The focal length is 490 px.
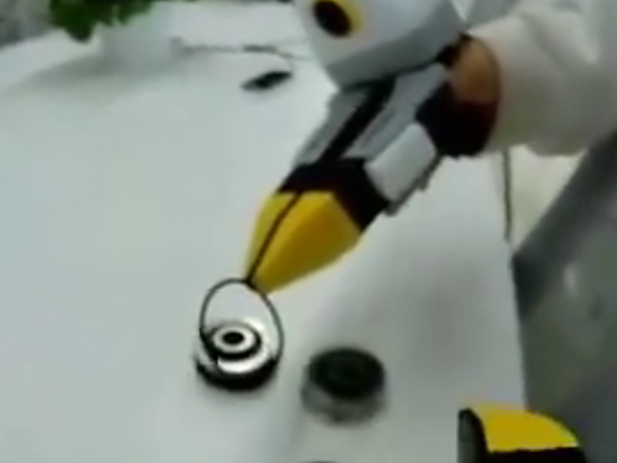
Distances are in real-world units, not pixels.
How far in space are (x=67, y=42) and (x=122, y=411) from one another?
1.170 meters

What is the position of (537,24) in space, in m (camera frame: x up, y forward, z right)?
(0.119, 0.259, 0.149)

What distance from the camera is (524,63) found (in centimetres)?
24.9

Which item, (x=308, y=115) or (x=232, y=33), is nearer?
(x=308, y=115)

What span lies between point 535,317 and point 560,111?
0.164m

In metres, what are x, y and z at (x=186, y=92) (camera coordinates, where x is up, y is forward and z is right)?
(0.205, 0.683, -0.175)

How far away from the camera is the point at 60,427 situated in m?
0.205

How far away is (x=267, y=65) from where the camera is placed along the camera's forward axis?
2.794 ft

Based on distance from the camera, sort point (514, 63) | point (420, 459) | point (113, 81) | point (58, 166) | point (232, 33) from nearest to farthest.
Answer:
point (420, 459) → point (514, 63) → point (58, 166) → point (113, 81) → point (232, 33)

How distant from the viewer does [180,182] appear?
1.432 ft

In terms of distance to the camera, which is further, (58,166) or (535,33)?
(58,166)

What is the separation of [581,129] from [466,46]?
111 millimetres

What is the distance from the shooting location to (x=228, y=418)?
229 mm

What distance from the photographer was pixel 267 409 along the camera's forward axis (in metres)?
0.237

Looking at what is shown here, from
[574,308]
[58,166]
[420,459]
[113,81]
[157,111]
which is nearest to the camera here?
[420,459]

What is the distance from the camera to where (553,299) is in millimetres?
343

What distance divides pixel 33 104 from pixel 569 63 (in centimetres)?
69.2

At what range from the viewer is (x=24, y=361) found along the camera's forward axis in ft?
0.774

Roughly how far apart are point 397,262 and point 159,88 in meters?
0.510

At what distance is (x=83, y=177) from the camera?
1.424 ft

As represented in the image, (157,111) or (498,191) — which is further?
(157,111)

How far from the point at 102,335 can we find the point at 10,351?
5.7 centimetres

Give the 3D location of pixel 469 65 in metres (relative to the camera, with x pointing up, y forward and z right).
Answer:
(0.082, 0.233, 0.087)
